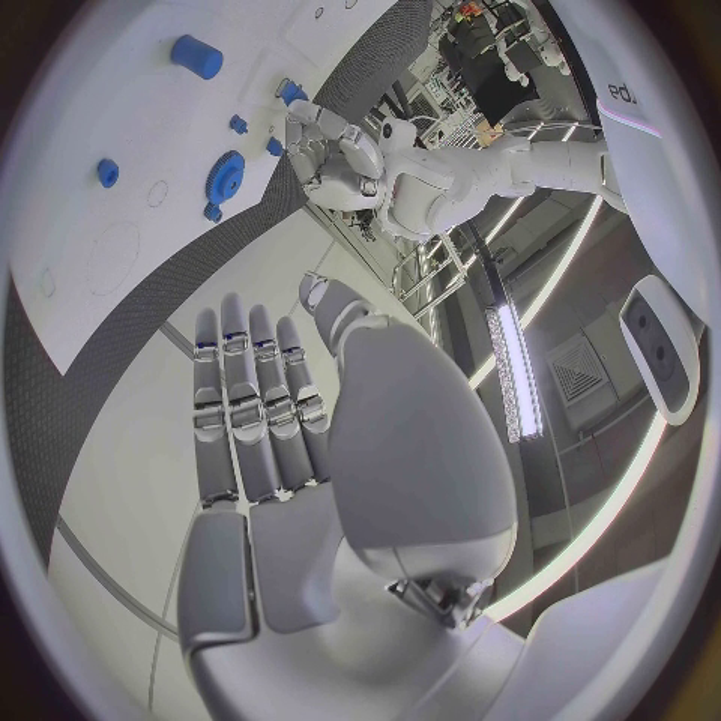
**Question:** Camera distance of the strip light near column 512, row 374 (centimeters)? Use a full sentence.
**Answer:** The distance from the camera to the strip light near column 512, row 374 is 54.3 cm.

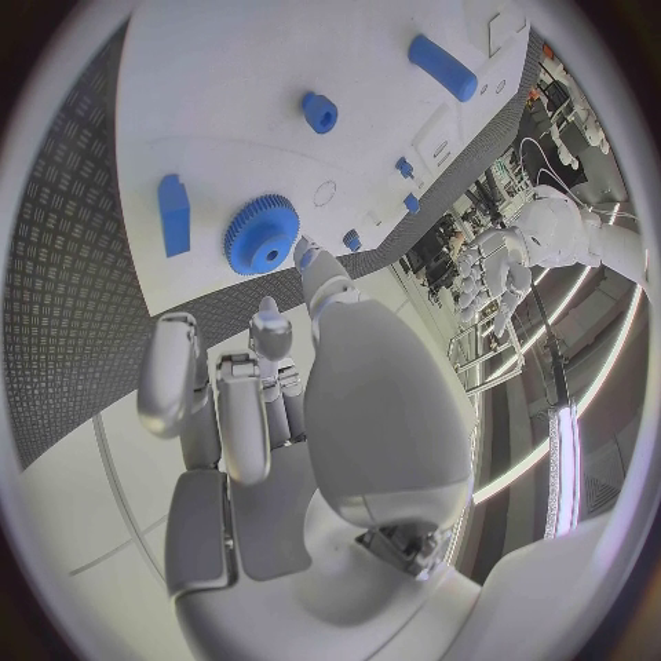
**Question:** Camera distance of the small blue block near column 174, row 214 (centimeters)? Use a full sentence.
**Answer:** The distance from the camera to the small blue block near column 174, row 214 is 5.7 cm.

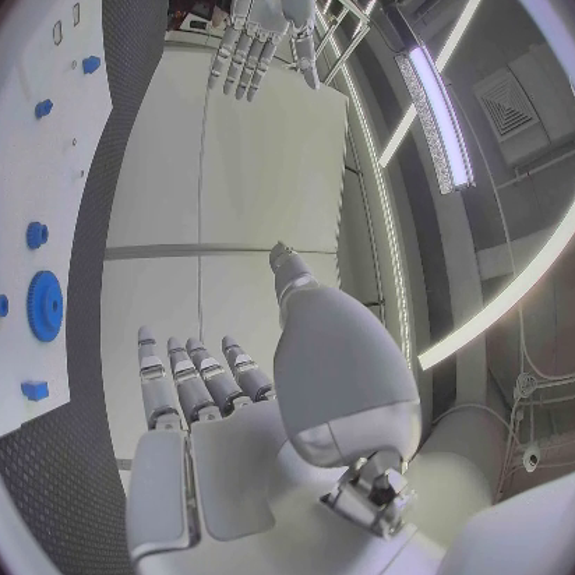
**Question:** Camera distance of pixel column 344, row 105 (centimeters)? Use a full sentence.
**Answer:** The distance from the camera to pixel column 344, row 105 is 112.0 cm.

